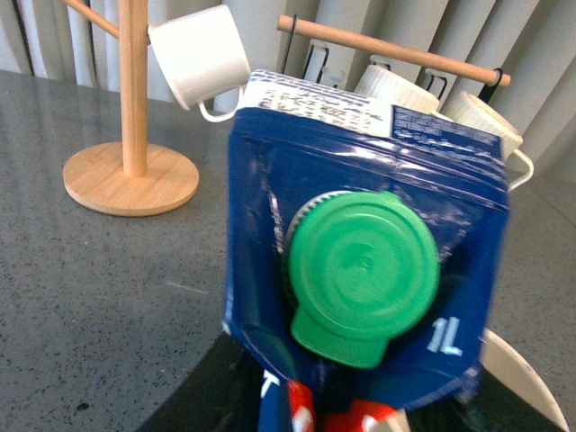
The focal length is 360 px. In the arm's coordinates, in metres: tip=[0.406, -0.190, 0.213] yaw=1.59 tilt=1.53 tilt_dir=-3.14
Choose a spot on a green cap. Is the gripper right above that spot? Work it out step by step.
Green cap: pixel (362, 278)
Where the gripper would land: (319, 296)
Gap right in the image ≈ -0.001 m
Gap up in the image ≈ -0.021 m (measured parallel to the ground, though from here the point appears above the landing spot)
Image right, in the arm's axes = (cos(yaw), sin(yaw)) = (cos(1.59), sin(1.59)) = (-0.019, 1.000)
Image up, in the arm's axes = (-sin(yaw), cos(yaw)) = (-1.000, -0.019)
Move = gap right × image right + gap up × image up = -0.001 × (-0.019, 1.000) + (-0.021) × (-1.000, -0.019) = (0.021, -0.001) m
Target = tip + move = (0.406, -0.190) + (0.021, -0.001) = (0.427, -0.191) m
Distance to move = √(0.021² + (-0.001)²) = 0.021 m
Lined up (within 0.02 m)? 0.021 ≥ 0.02, so no
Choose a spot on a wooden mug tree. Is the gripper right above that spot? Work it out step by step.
Wooden mug tree: pixel (133, 135)
Where the gripper would land: (319, 296)
Gap right in the image ≈ -0.137 m
Gap up in the image ≈ 0.252 m
Image right, in the arm's axes = (cos(yaw), sin(yaw)) = (cos(1.59), sin(1.59)) = (-0.019, 1.000)
Image up, in the arm's axes = (-sin(yaw), cos(yaw)) = (-1.000, -0.019)
Move = gap right × image right + gap up × image up = -0.137 × (-0.019, 1.000) + 0.252 × (-1.000, -0.019) = (-0.249, -0.142) m
Target = tip + move = (0.406, -0.190) + (-0.249, -0.142) = (0.157, -0.332) m
Distance to move = √((-0.249)² + (-0.142)²) = 0.287 m
Lined up (within 0.02 m)? 0.287 ≥ 0.02, so no
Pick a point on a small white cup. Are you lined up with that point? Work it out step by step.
Small white cup: pixel (200, 58)
Where the gripper would land: (319, 296)
Gap right in the image ≈ -0.083 m
Gap up in the image ≈ 0.236 m
Image right, in the arm's axes = (cos(yaw), sin(yaw)) = (cos(1.59), sin(1.59)) = (-0.019, 1.000)
Image up, in the arm's axes = (-sin(yaw), cos(yaw)) = (-1.000, -0.019)
Move = gap right × image right + gap up × image up = -0.083 × (-0.019, 1.000) + 0.236 × (-1.000, -0.019) = (-0.234, -0.087) m
Target = tip + move = (0.406, -0.190) + (-0.234, -0.087) = (0.172, -0.277) m
Distance to move = √((-0.234)² + (-0.087)²) = 0.250 m
Lined up (within 0.02 m)? 0.250 ≥ 0.02, so no
